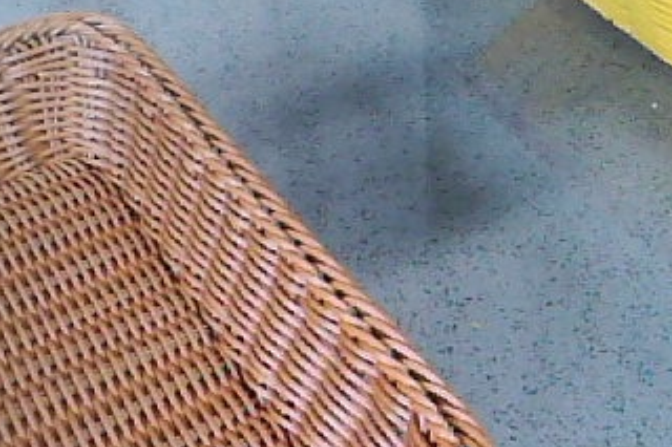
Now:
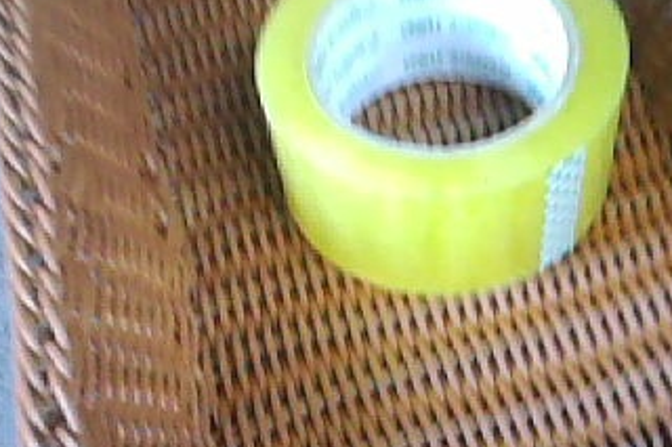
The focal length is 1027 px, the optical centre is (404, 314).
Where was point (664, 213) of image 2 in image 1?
[237, 433]
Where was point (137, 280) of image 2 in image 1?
out of view
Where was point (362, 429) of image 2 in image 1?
out of view
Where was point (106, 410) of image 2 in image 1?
out of view
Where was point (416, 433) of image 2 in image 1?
out of view
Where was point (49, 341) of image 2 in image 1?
out of view
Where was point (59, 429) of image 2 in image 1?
out of view
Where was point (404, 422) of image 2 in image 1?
out of view
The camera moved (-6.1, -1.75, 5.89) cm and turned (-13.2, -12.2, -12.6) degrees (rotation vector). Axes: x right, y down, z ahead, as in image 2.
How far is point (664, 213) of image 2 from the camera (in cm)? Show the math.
Match in image 1: (237, 433)
Lens distortion: small
With the camera's turn undone = (237, 433) rotated by (13.2, 12.2, 12.6) degrees = (461, 181)
Disparity in x = 461 - 664 = -203 px
Pixels from centre = 461 - 404 = 57 px
Depth = (focal length * move right - pixels from centre * move ahead) / disparity = (1027 * (-6.1) - 57 * 5.89) / (-203) = (-6264.7 - 335.73) / (-203) = -6600.43 / (-203) = 32.5 cm
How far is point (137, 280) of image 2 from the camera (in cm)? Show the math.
Match in image 1: out of view, so can't triangulate
Depth ~ 30.6 cm
